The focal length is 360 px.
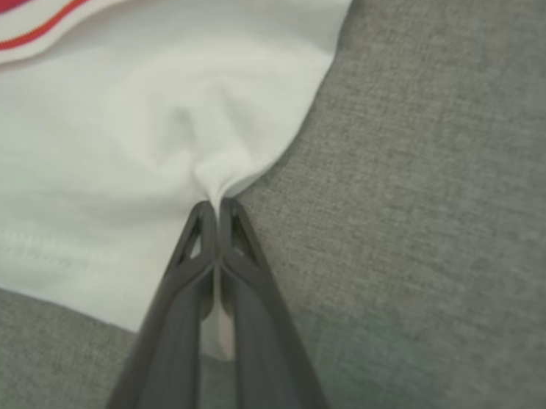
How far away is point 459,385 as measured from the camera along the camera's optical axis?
0.085 m

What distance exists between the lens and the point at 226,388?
0.093 m

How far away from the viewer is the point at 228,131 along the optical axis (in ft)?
0.325

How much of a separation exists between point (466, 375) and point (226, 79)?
90mm

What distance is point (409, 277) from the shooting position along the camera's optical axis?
3.56 inches

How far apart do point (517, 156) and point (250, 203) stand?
63mm

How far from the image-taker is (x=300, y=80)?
0.334 feet

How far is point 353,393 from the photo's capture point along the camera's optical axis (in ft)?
0.287

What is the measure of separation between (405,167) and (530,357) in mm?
46

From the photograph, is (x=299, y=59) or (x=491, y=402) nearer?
(x=491, y=402)

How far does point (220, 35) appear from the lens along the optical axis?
0.102m

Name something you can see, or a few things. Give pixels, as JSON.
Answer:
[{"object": "white cloth", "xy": [116, 139]}]

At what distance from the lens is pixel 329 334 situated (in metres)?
0.091

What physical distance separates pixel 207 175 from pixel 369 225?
0.043 metres

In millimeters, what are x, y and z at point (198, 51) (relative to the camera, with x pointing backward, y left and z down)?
(-102, 22, -46)

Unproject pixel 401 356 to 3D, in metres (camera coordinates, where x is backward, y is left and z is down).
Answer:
(-0.088, -0.028, 0.033)
